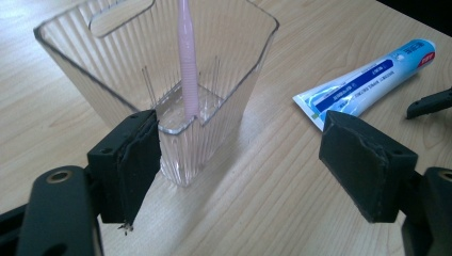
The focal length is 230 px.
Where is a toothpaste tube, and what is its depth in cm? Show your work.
Location: (349, 93)
Edge pixels: (362, 68), (377, 99)
Apparent span = √((377 - 362)² + (99 - 68)²) = 34 px
Actual span ≈ 3.9 cm
Depth = focal length · actual span / apparent span = 230 · 3.9 / 34 = 26.4 cm
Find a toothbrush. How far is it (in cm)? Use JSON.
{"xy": [187, 53], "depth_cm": 16.9}
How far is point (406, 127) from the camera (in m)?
0.26
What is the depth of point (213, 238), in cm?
17.9
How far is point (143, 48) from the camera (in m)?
0.19
